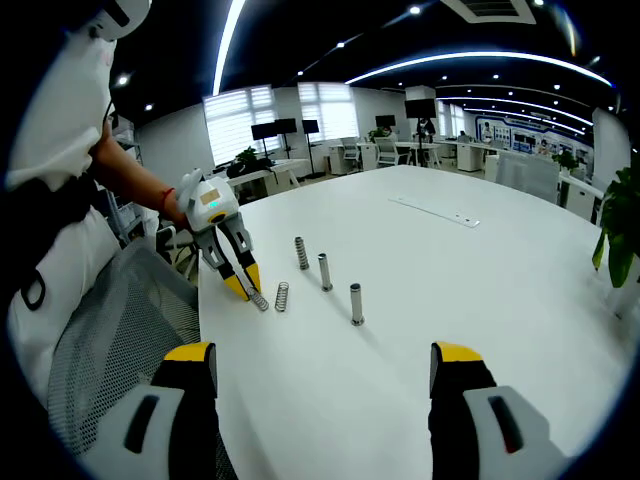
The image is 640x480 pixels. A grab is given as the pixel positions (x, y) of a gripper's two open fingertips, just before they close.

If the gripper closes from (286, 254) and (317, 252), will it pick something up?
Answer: Yes

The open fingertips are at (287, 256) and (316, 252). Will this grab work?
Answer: Yes

